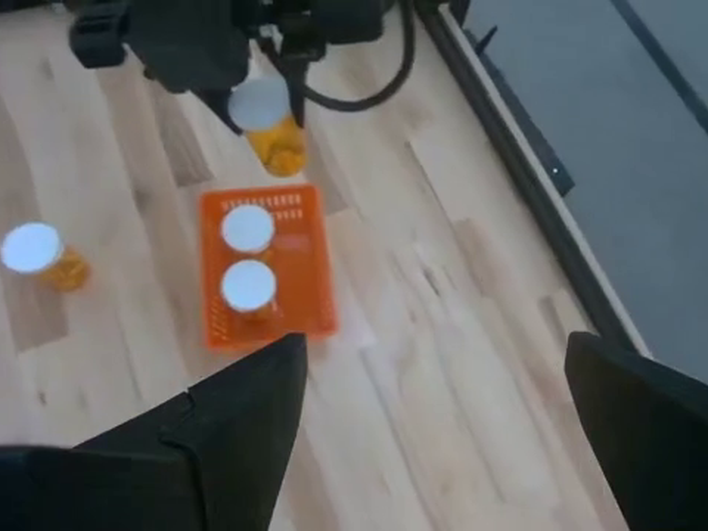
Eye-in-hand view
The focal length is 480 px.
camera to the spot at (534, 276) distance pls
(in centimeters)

around 51.3cm

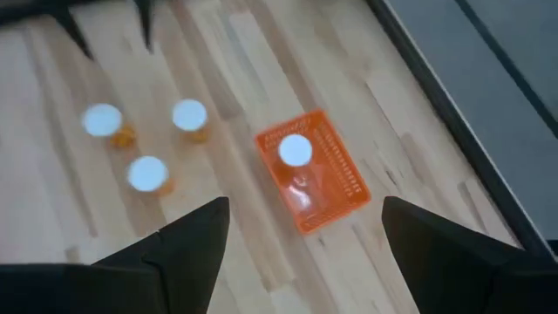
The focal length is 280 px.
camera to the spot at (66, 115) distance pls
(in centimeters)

around 42.7cm

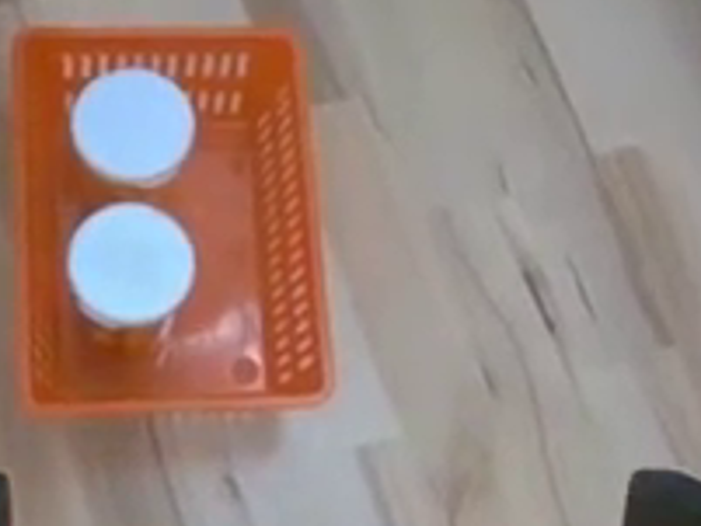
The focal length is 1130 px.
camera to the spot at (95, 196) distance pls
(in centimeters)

around 44.7cm

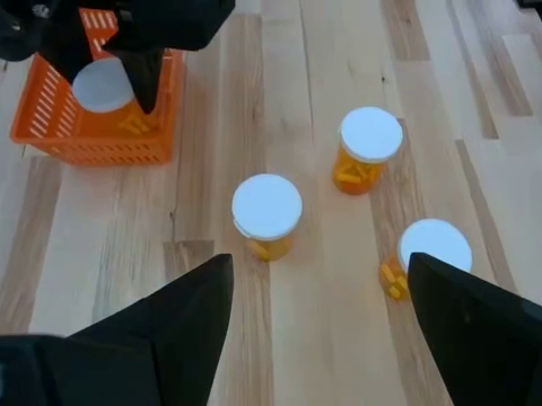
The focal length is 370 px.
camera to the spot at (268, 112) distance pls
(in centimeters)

around 34.8cm

